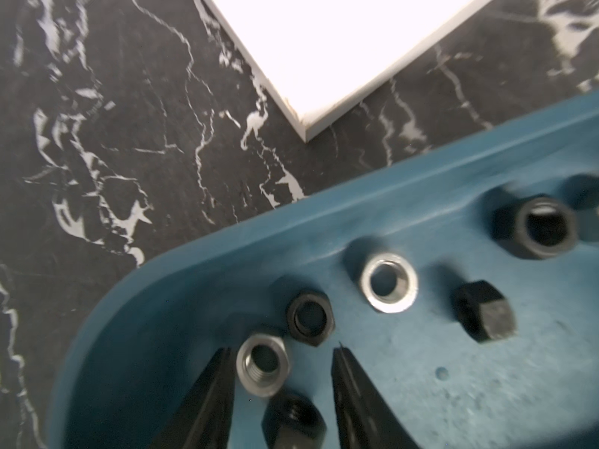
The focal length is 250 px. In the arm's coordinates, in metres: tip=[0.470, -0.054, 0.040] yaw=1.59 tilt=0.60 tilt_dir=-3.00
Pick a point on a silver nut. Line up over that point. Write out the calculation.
Silver nut: pixel (264, 365)
Going straight down, the gripper lands at: (289, 341)
Error right in the picture ≈ -0.013 m
Error up in the picture ≈ -0.013 m
Picture right, in the arm's axes = (cos(yaw), sin(yaw)) = (cos(1.59), sin(1.59)) = (-0.019, 1.000)
Picture up, in the arm's axes = (-sin(yaw), cos(yaw)) = (-1.000, -0.019)
Move = error right × picture right + error up × picture up = -0.013 × (-0.019, 1.000) + (-0.013) × (-1.000, -0.019) = (0.013, -0.013) m
Goal = tip + move = (0.470, -0.054) + (0.013, -0.013) = (0.483, -0.067) m
Length of the move = √(0.013² + (-0.013)²) = 0.018 m
Lined up already (within 0.02 m)? 0.018 < 0.02, so yes
